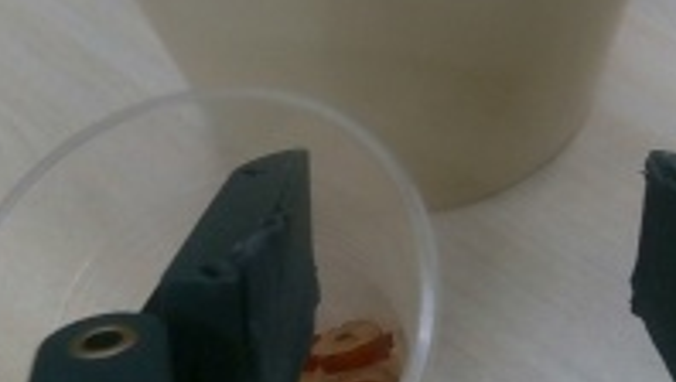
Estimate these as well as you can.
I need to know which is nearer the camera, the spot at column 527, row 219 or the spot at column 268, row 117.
spot at column 268, row 117
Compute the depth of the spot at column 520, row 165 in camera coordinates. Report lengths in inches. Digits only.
8.2
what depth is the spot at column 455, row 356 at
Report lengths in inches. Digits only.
7.6
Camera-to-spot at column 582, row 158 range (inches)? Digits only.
8.5
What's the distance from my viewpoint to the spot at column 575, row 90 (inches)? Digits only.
7.7
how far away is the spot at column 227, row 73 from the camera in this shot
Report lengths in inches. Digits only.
7.2
